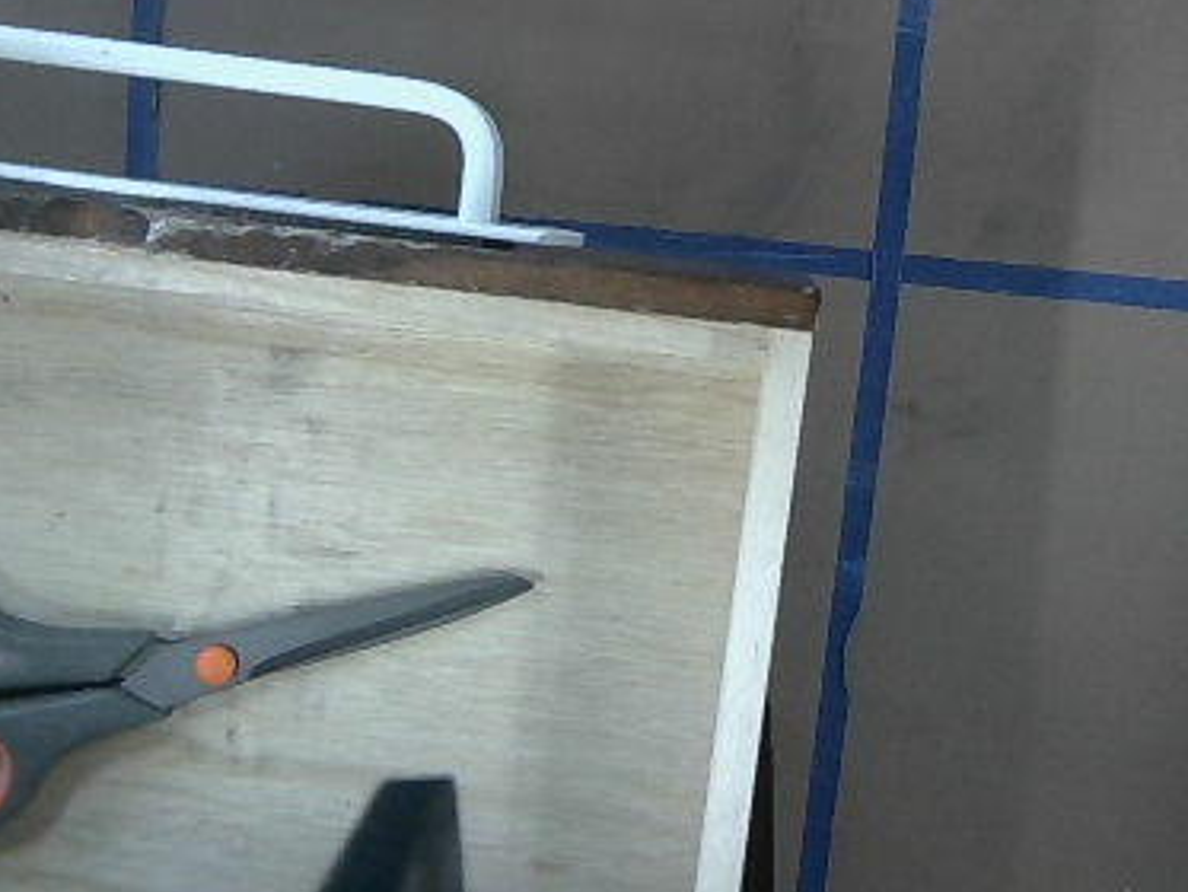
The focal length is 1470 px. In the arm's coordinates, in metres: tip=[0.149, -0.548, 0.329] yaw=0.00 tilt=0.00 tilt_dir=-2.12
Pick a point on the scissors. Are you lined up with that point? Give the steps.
Scissors: at (7, 692)
Going straight down, the gripper lands at: (832, 335)
Error right in the picture ≈ -0.211 m
Error up in the picture ≈ -0.067 m
Picture right, in the arm's axes = (cos(yaw), sin(yaw)) = (cos(0.00), sin(0.00)) = (1.000, 0.000)
Picture up, in the arm's axes = (-sin(yaw), cos(yaw)) = (0.000, 1.000)
Move = error right × picture right + error up × picture up = -0.211 × (1.000, 0.000) + (-0.067) × (0.000, 1.000) = (-0.211, -0.067) m
Goal = tip + move = (0.149, -0.548) + (-0.211, -0.067) = (-0.062, -0.615) m
Distance to move = √((-0.211)² + (-0.067)²) = 0.221 m
Lined up (within 0.02 m)? 0.221 ≥ 0.02, so no
